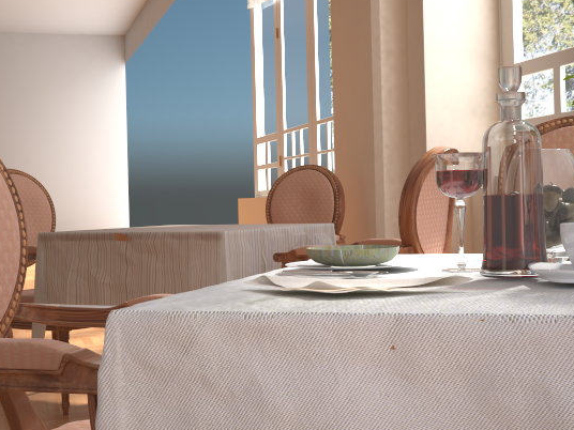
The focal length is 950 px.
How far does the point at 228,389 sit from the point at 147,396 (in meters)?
0.07

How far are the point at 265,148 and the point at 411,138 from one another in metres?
3.87

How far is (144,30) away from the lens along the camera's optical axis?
15.4 meters

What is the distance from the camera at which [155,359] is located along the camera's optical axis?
79cm

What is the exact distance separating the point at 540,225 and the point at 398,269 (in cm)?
25

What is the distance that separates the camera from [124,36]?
59.2 ft

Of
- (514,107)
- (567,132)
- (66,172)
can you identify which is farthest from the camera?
(66,172)

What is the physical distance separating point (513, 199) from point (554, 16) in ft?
9.47

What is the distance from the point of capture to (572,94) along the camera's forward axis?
3.54 metres

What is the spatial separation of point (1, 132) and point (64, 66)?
5.51 ft

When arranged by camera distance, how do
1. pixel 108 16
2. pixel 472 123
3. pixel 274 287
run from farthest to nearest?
pixel 108 16 > pixel 472 123 > pixel 274 287

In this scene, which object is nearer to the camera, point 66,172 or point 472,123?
point 472,123

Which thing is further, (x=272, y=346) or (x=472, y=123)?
(x=472, y=123)

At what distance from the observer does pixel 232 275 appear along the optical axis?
9.83 ft

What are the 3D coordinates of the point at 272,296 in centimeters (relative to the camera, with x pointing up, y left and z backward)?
(-8, 1, -89)

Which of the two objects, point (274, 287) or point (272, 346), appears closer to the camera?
point (272, 346)

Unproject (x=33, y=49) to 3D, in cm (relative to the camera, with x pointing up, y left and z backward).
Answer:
(307, 469, -1760)

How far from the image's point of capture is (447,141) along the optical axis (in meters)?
3.98

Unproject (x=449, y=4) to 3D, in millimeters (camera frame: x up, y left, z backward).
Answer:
(887, -684, -3982)

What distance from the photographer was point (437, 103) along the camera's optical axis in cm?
397

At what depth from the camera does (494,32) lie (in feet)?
13.3

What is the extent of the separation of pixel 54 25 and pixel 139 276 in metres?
14.7

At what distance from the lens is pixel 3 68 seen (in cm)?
1747
